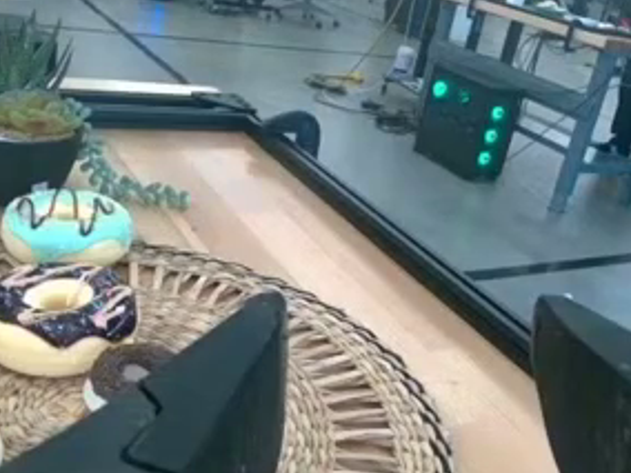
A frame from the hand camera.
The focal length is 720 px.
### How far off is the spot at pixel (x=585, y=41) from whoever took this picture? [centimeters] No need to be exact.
About 264 cm.

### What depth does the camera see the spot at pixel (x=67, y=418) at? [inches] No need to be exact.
Looks like 13 in.

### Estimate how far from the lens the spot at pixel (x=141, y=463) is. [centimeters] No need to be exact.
Roughly 6 cm.

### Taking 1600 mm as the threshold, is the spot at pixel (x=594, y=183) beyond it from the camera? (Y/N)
Y

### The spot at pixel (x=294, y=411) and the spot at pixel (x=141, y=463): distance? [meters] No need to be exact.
Around 0.32 m, point to point.

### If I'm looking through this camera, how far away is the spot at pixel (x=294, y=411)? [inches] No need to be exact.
Close to 15 in.

